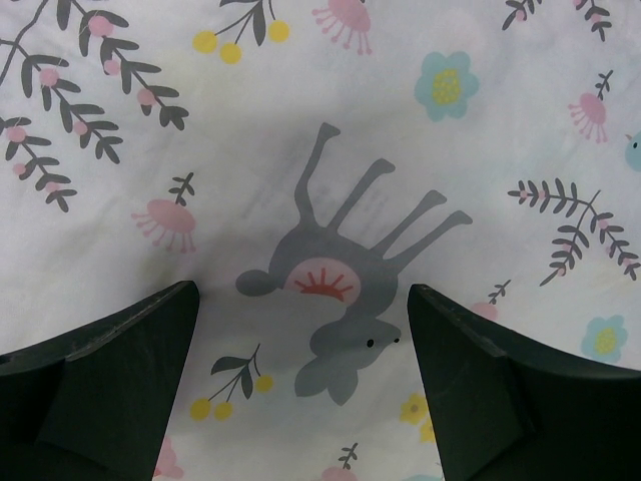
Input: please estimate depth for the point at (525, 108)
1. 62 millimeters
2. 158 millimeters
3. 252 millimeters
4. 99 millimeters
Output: 2.
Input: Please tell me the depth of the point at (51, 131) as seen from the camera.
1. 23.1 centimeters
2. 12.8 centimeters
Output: 2.
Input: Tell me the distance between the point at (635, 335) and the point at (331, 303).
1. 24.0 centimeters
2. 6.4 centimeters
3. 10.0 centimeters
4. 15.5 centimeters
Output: 4.
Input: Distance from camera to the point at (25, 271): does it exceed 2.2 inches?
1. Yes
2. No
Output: 1.
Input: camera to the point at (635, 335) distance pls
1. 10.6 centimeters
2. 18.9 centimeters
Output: 2.
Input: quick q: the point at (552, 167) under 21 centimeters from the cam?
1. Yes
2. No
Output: 1.
